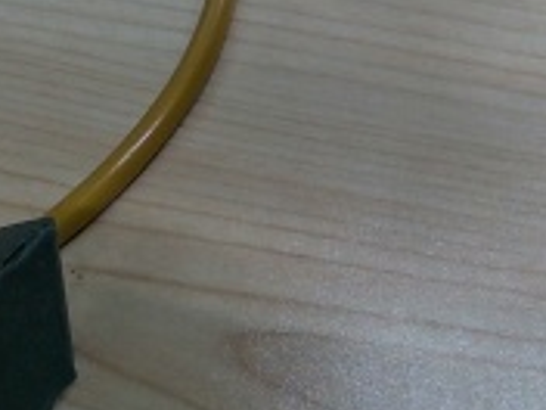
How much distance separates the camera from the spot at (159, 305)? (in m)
0.134
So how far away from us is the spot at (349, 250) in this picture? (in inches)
5.2
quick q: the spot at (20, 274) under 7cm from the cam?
No
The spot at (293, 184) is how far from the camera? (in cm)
13.9
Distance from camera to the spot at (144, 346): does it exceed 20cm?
No
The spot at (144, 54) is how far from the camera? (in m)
0.155
